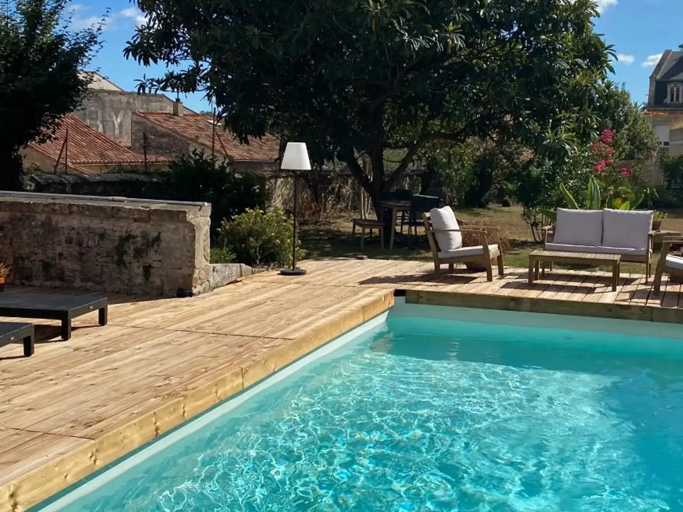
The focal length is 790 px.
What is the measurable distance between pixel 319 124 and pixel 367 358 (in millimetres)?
6798

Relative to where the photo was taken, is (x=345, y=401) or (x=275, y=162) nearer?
(x=345, y=401)

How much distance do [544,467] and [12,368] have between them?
3659mm

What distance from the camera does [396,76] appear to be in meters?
12.9

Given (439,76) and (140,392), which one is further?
(439,76)

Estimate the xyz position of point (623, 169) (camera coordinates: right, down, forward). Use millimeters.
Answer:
(5643, -1740, 15487)

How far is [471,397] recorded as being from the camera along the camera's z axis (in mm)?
6225

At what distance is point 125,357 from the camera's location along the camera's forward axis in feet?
19.8

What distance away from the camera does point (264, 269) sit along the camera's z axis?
34.6 feet

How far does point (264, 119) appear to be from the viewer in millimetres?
13296

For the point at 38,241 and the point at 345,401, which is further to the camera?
the point at 38,241

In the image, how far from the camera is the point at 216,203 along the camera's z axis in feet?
43.5

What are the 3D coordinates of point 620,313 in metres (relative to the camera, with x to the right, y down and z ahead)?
(2.86, 0.59, 8.00)

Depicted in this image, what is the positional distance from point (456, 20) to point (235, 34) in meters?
3.33

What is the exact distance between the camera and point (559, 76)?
40.7ft

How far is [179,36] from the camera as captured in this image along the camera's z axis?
43.7 feet

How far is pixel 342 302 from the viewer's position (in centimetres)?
828

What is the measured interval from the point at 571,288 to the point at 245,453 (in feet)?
17.1

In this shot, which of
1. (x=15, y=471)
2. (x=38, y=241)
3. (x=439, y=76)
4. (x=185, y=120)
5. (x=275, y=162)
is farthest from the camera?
(x=185, y=120)

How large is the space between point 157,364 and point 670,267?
5.67 m

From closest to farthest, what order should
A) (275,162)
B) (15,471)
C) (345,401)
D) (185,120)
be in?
(15,471) < (345,401) < (275,162) < (185,120)

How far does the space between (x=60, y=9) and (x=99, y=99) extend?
2346 cm

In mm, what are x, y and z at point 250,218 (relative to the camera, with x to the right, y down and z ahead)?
(-1224, -507, 10810)
